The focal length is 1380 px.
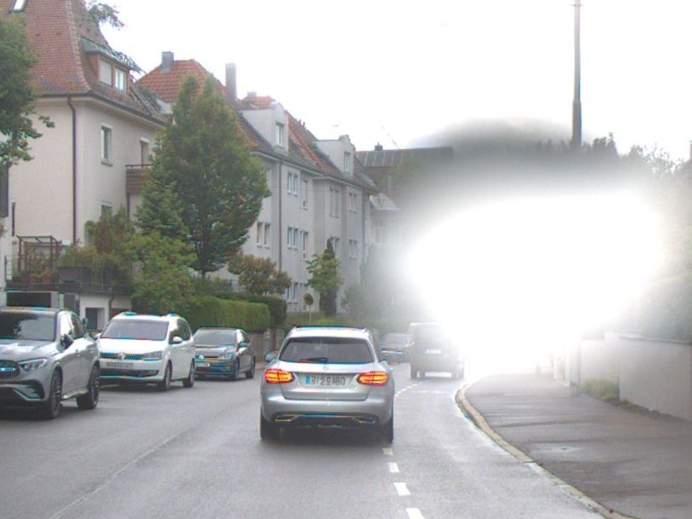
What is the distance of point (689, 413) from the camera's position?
2087cm

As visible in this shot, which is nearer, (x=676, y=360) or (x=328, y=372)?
(x=328, y=372)

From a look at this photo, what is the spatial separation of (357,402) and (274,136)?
58.2 metres

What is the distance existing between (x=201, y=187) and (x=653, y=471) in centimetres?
4377

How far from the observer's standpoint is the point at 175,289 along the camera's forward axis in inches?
2055

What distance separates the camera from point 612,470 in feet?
45.7

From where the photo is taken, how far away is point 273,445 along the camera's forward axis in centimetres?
1664

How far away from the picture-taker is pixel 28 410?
70.3 ft

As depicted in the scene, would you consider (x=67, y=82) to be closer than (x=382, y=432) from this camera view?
No

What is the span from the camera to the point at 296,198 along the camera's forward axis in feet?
250

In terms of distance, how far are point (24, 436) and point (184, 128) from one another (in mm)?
40982

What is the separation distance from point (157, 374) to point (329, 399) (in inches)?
561

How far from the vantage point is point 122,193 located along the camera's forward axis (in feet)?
190

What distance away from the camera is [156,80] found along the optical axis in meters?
76.3

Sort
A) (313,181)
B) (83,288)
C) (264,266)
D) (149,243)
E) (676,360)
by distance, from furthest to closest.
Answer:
(313,181)
(264,266)
(149,243)
(83,288)
(676,360)

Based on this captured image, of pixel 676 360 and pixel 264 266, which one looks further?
pixel 264 266

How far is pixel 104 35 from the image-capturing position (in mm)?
60468

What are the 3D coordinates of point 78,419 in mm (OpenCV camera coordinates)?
(-3859, 2192, 19950)

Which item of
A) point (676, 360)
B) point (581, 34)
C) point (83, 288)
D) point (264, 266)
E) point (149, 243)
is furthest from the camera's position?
point (264, 266)

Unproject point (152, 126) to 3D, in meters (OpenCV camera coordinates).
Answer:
(-8.54, -5.57, 61.36)

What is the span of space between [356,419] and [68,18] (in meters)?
43.6

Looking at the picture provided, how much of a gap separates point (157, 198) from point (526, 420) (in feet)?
117

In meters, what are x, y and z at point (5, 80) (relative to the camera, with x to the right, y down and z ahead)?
(-5.94, -2.98, 24.41)
